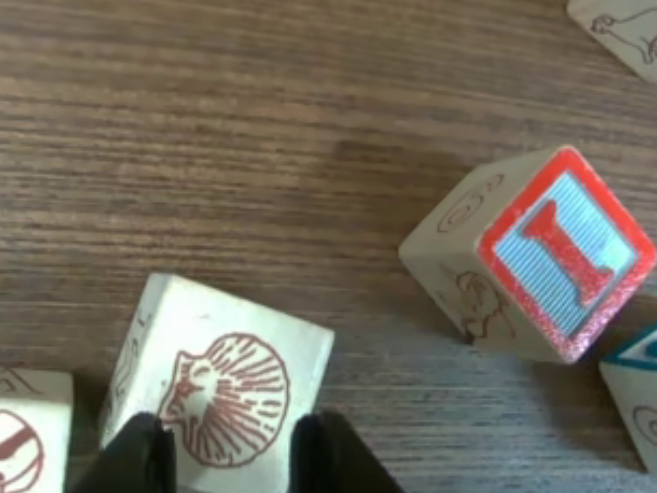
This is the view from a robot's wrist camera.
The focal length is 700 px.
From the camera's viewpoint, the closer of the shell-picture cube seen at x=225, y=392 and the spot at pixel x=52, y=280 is the shell-picture cube seen at x=225, y=392.
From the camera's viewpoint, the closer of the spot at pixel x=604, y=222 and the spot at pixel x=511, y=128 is the spot at pixel x=604, y=222.
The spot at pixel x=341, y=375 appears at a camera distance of 15.4cm.
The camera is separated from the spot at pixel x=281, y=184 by 14.9cm.
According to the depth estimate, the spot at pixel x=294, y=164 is 15.0cm from the camera.
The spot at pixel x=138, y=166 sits 13.8cm from the camera.
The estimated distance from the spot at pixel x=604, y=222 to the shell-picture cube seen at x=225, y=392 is 7.8cm.
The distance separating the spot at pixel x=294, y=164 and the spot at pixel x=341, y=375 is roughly 4.7cm.
